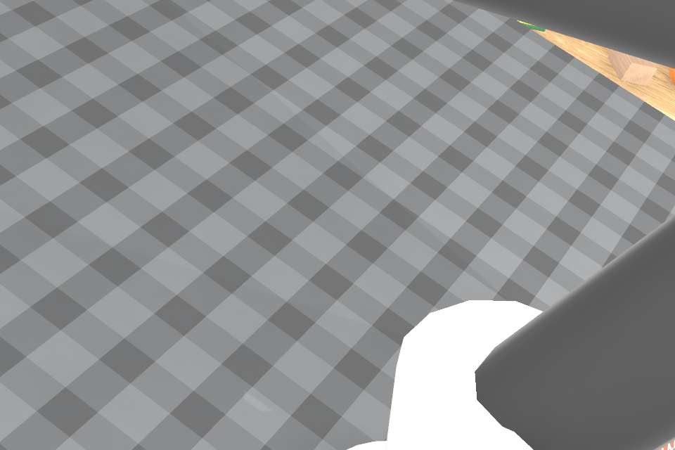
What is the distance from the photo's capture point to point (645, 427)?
1.454 ft

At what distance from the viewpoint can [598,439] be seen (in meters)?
0.453

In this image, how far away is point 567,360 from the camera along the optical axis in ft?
1.483

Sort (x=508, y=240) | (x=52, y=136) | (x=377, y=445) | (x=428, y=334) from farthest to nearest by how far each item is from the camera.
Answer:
(x=508, y=240) → (x=52, y=136) → (x=377, y=445) → (x=428, y=334)

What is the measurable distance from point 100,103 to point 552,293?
34.7cm

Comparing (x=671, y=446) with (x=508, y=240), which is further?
(x=508, y=240)

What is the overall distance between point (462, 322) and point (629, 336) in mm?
107

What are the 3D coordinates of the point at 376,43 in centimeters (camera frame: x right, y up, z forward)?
(3.4, 15.6, 97.2)

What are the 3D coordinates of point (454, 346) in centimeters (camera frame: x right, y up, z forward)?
(5.3, -5.6, 51.5)

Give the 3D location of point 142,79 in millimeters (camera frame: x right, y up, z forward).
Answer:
(-142, 106, 820)

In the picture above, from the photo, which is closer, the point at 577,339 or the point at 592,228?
the point at 577,339

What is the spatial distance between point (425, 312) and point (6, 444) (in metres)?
0.294

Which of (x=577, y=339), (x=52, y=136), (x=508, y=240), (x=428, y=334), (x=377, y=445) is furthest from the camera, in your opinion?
(x=508, y=240)

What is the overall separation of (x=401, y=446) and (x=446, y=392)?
0.102 feet

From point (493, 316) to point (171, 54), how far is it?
42.3 centimetres

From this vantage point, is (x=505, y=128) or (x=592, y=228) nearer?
(x=592, y=228)

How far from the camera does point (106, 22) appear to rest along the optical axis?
0.854m

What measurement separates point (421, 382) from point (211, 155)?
0.327 metres

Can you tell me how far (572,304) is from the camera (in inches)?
18.19

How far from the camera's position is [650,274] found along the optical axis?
429 millimetres

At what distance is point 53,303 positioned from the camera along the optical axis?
2.108 ft

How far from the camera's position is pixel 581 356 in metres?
0.447

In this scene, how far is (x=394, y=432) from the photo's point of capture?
1.663 feet
